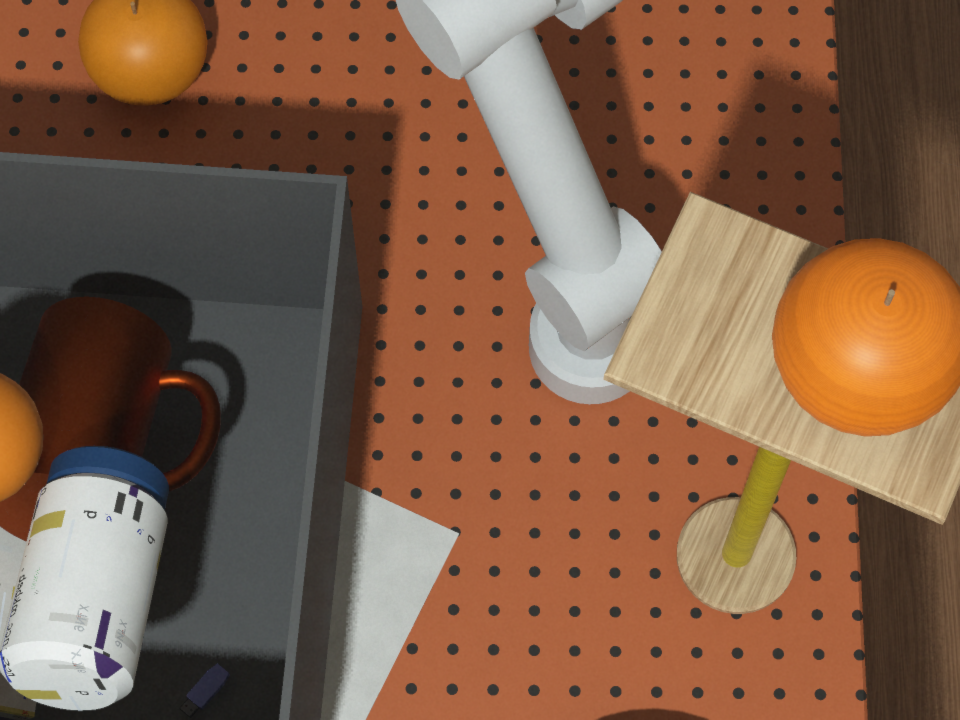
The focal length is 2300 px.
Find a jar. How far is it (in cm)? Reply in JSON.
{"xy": [86, 580], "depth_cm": 105.0}
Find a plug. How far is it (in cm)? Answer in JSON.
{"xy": [204, 690], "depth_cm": 120.7}
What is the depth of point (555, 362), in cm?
124.5
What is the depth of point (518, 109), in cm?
110.1
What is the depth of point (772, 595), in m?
1.227
